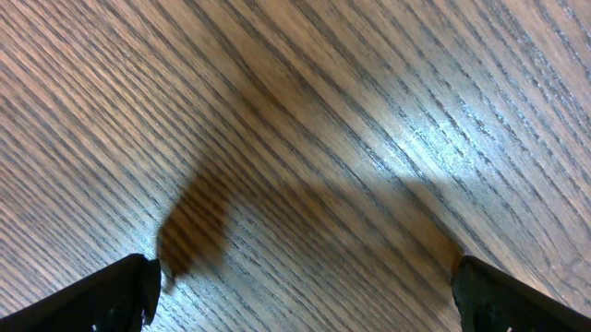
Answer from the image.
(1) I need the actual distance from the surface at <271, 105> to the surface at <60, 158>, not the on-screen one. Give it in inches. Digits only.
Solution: 2.8
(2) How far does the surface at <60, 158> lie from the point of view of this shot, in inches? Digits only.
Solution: 3.8
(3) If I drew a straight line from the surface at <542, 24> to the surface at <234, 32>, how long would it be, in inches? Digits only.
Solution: 3.4
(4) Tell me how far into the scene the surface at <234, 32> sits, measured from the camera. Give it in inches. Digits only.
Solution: 3.4
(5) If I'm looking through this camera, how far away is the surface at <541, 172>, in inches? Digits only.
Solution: 3.5
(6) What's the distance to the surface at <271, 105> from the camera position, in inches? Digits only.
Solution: 3.5
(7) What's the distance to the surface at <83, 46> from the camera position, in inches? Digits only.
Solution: 3.5
